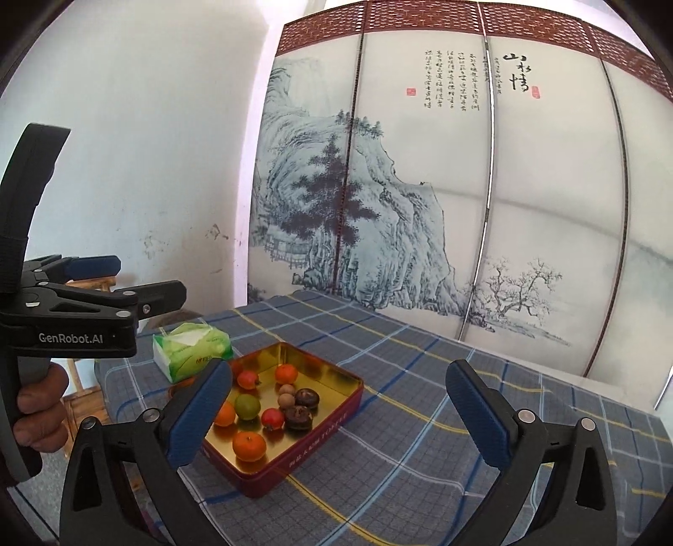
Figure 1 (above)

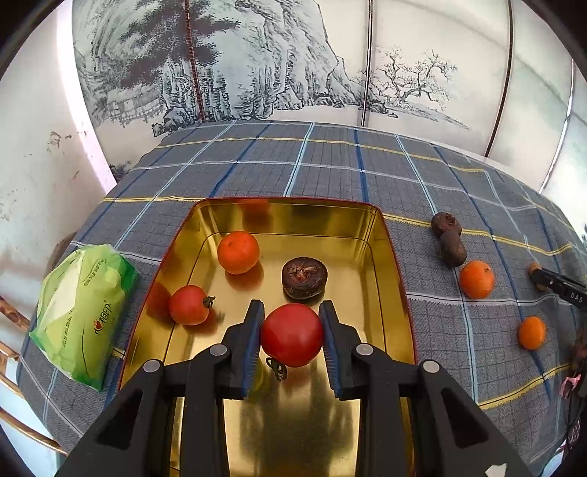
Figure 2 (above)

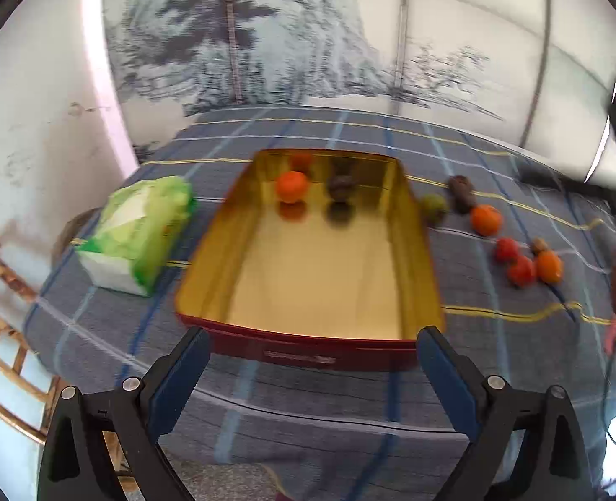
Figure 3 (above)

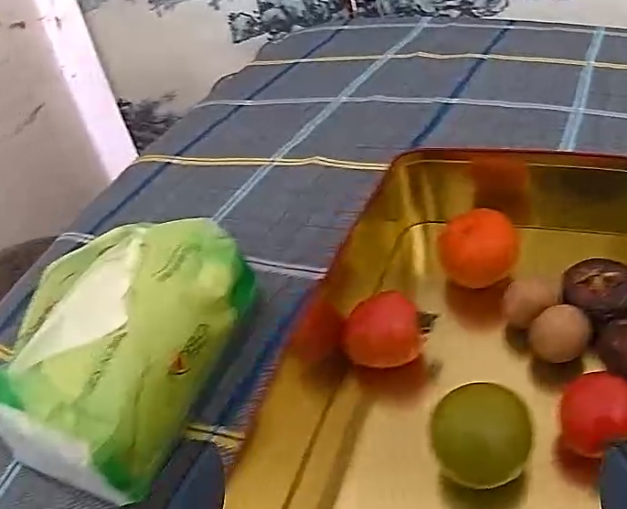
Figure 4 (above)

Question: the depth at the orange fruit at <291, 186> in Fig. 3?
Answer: 28.2 cm.

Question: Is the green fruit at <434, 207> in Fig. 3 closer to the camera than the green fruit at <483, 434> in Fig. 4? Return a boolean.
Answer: False

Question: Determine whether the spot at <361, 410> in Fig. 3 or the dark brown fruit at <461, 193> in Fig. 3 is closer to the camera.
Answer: The spot at <361, 410> in Fig. 3.

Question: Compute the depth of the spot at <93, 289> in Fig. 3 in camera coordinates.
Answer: 21.9 cm.

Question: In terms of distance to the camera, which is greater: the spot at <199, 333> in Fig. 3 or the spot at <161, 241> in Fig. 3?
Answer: The spot at <161, 241> in Fig. 3.

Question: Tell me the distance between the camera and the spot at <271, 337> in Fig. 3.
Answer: 14.0 cm.

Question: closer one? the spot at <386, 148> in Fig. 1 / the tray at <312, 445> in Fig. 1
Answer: The tray at <312, 445> in Fig. 1.

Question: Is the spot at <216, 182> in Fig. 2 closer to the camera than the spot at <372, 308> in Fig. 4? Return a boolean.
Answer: False

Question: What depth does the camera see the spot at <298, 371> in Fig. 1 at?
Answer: 44.2 cm.

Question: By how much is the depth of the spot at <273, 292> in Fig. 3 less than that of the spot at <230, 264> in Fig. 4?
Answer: 4.8 cm.

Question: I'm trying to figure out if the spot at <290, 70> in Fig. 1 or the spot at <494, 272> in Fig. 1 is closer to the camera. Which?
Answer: The spot at <494, 272> in Fig. 1.

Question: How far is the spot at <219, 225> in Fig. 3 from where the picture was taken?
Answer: 22.3 cm.

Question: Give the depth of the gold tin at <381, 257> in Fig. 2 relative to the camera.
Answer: 18.1 cm.

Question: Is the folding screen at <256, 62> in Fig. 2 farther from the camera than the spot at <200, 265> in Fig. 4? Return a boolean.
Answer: True

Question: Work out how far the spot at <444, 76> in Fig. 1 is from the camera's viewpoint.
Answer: 62.5 cm.

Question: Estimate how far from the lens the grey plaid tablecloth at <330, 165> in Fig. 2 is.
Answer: 34.2 cm.

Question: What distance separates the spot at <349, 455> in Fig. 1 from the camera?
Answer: 27.6 cm.

